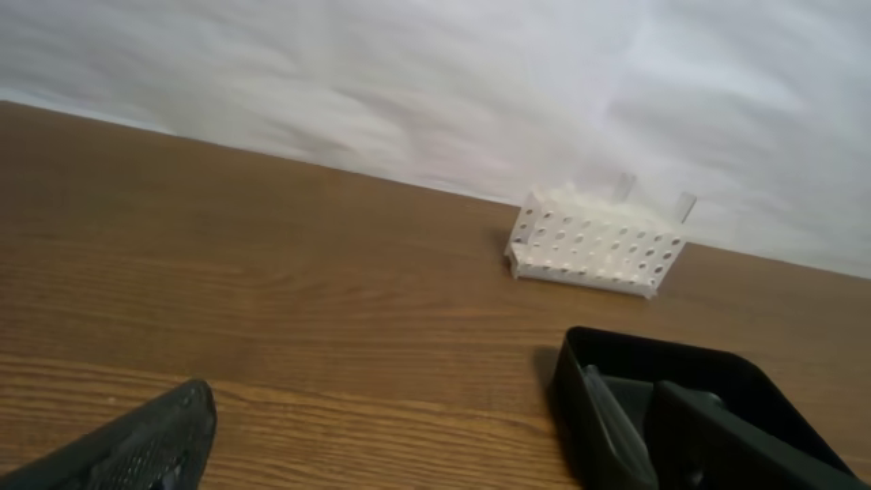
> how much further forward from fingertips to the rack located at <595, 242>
It's 36.5 centimetres.
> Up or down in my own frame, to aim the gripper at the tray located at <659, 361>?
Move the gripper down.
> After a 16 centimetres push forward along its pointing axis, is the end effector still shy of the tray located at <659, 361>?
yep
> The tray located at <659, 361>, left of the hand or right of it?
Right.
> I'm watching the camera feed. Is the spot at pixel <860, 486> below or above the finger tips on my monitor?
The spot at pixel <860, 486> appears below the finger tips in the shot.
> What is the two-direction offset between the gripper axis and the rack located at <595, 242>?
Go 17.3 centimetres right and 13.4 centimetres down.
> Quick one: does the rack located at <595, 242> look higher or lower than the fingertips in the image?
The rack located at <595, 242> is higher in the image.
